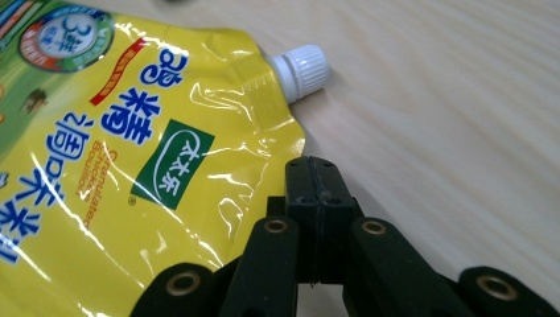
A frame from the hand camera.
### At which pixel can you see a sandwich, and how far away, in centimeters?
Not in this picture

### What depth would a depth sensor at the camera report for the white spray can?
No white spray can visible

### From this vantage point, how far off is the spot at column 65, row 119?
Approximately 11.6 centimetres

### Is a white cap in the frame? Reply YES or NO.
YES

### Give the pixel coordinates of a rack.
Not in frame

